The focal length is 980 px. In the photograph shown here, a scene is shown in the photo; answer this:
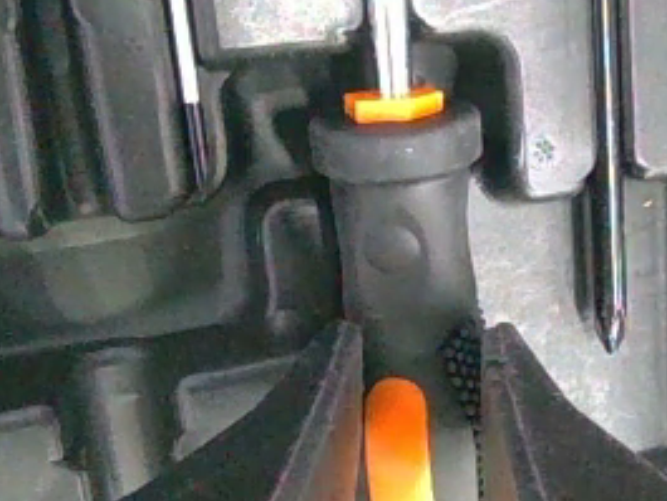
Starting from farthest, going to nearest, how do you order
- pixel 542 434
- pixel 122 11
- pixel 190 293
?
pixel 190 293 → pixel 122 11 → pixel 542 434

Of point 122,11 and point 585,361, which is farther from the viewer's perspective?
point 585,361

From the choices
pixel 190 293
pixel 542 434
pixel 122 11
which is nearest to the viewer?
pixel 542 434

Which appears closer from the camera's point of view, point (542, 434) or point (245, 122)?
point (542, 434)

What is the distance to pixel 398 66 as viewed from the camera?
0.439 ft

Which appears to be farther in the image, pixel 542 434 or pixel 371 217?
pixel 371 217

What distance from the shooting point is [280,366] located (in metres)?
0.142

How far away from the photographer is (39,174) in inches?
5.26

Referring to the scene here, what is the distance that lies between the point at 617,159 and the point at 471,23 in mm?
32

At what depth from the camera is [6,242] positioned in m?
0.136

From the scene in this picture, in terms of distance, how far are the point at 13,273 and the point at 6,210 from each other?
0.011 metres

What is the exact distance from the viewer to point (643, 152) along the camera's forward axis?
147 millimetres

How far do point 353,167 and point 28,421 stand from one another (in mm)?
55

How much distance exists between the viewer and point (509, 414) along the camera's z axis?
104mm

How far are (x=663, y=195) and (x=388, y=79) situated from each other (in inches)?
2.21

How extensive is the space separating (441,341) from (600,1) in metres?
0.054

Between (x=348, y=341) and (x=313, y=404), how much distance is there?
0.024 meters

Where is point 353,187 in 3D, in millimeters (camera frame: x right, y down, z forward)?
(3, -9, 132)

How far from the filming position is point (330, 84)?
0.139 m

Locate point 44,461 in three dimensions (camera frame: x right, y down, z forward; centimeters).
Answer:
(-3.9, 2.9, 13.9)

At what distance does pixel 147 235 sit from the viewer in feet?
0.464

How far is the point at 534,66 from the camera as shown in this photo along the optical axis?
0.138 meters

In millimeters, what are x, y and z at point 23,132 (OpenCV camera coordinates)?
(-39, -15, 128)
